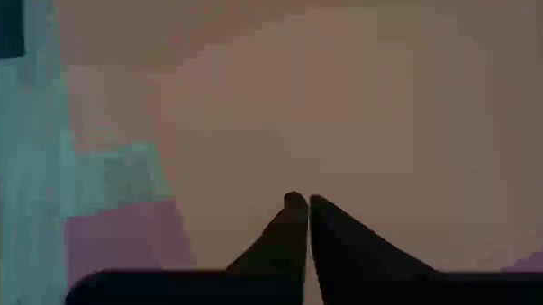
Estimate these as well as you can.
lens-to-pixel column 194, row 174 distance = 0.154 m
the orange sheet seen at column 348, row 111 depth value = 0.163 m
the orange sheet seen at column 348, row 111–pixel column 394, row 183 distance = 0.047 m
